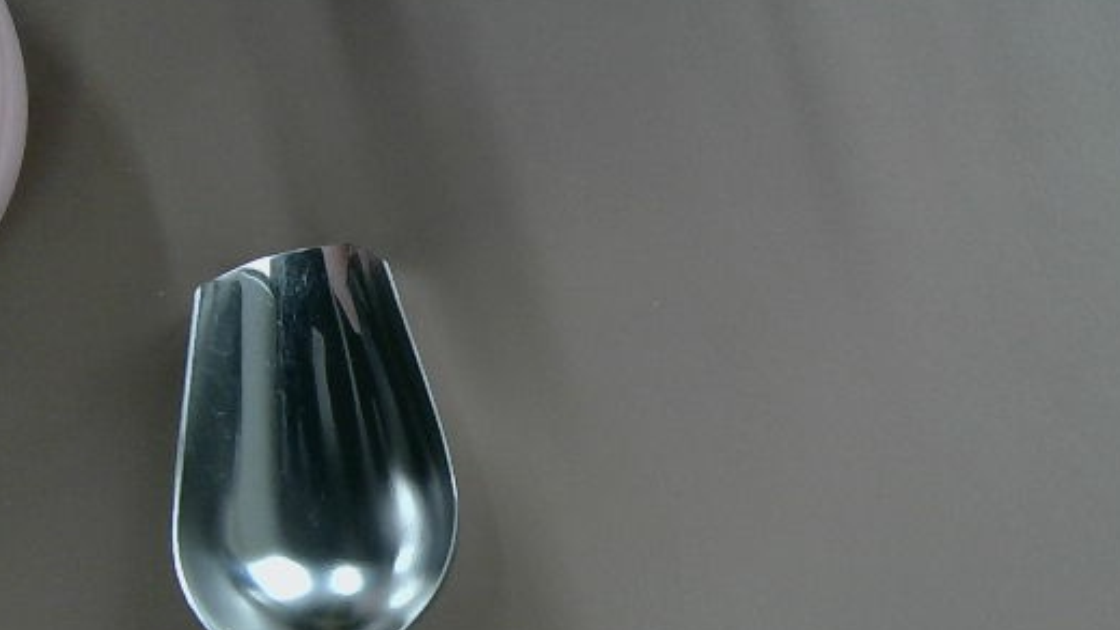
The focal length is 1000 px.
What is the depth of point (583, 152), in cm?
37.0
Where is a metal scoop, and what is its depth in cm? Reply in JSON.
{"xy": [313, 503], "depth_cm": 34.9}
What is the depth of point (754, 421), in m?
0.372
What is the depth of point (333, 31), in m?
0.370
